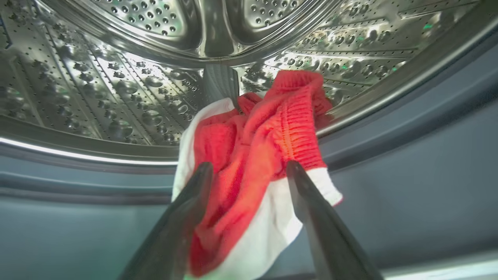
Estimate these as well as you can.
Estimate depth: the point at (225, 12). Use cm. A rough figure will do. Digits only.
33
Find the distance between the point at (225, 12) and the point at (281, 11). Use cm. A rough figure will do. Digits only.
10
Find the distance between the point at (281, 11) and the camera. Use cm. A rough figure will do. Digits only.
33
